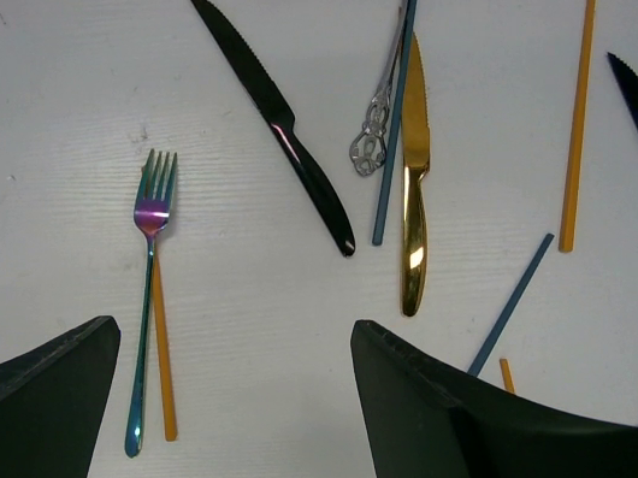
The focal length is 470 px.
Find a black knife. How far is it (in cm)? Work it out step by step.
Pixel: (269, 99)
Endpoints: (210, 3), (354, 245)
Size in the image = √((354 − 210)² + (245 − 3)²) = 282 px
True size ≈ 19.6 cm
Distance from the camera = focal length × true size ÷ size in the image = 470 × 19.6 ÷ 282 = 32.7 cm
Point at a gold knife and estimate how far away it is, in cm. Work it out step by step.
Pixel: (415, 129)
Endpoints: (414, 313), (416, 41)
Size in the image = √((416 − 414)² + (313 − 41)²) = 272 px
True size ≈ 19.1 cm
Distance from the camera = focal length × true size ÷ size in the image = 470 × 19.1 ÷ 272 = 33.0 cm
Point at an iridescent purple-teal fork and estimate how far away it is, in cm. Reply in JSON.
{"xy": [158, 176], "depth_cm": 32.1}
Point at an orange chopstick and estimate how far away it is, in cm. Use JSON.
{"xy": [582, 95], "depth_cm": 33.0}
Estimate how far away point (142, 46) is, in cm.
32.7
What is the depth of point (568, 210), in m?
0.325
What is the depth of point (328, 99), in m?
0.328
